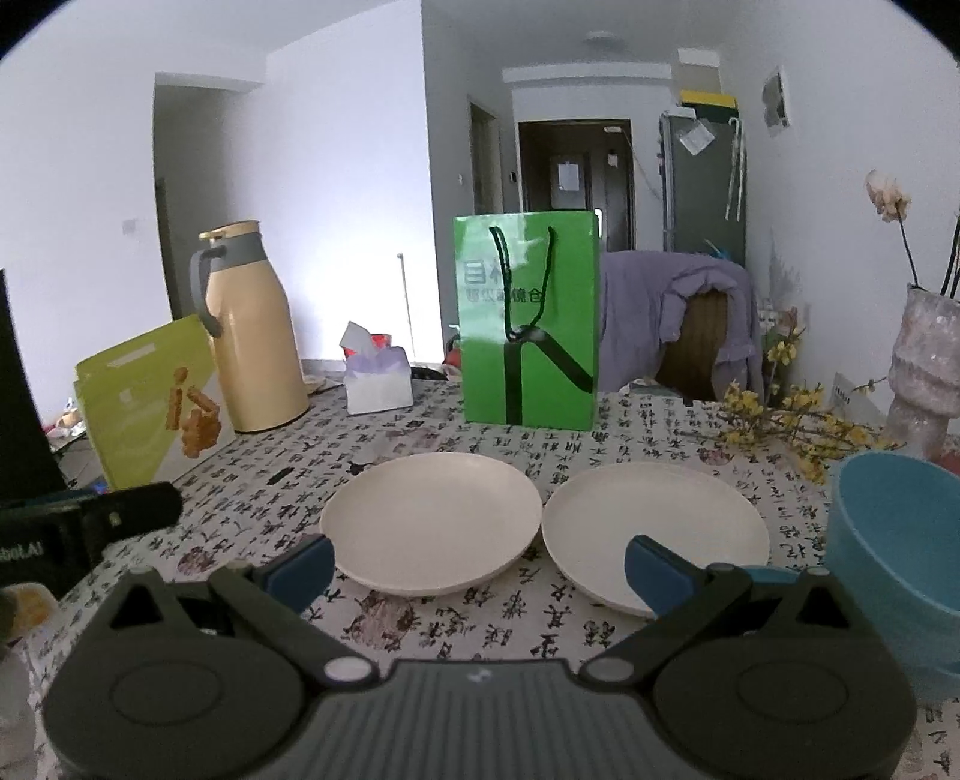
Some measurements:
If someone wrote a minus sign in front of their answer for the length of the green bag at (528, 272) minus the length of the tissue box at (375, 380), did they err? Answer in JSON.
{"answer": "yes"}
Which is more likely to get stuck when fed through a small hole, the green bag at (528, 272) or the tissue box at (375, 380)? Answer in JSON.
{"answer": "the green bag"}
